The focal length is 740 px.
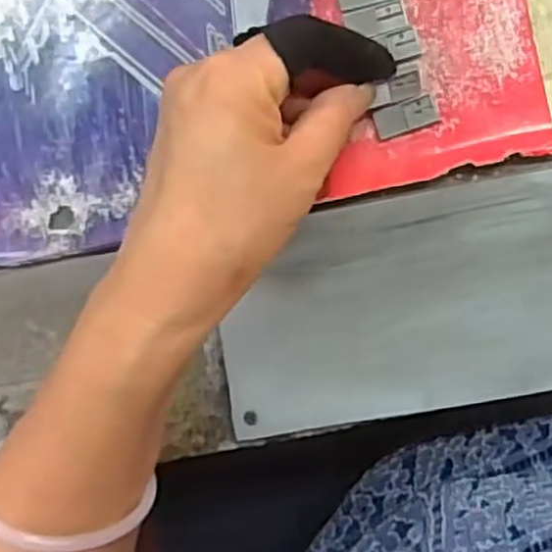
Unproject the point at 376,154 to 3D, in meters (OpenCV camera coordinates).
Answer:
(0.045, -0.054, 0.324)

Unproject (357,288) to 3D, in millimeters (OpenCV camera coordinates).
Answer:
(37, 5, 330)

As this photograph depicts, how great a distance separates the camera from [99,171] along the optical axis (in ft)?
1.173

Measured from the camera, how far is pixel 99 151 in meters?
0.357

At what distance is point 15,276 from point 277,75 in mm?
183

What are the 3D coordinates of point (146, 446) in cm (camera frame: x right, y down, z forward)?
(-4.5, 6.0, 29.6)

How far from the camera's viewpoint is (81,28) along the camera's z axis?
0.351m

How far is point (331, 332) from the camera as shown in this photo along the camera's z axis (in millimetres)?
335

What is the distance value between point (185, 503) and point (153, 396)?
10.83 inches

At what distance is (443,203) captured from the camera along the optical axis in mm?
317

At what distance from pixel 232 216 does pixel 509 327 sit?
14.0 centimetres

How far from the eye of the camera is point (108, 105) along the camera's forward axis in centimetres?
35.3

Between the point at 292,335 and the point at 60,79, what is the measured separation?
0.161 m

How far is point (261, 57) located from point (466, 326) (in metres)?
0.149

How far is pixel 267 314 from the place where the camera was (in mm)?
341

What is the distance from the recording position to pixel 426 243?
0.322 m

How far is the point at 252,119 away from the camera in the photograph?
10.01 inches

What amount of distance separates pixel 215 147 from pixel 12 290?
0.557ft
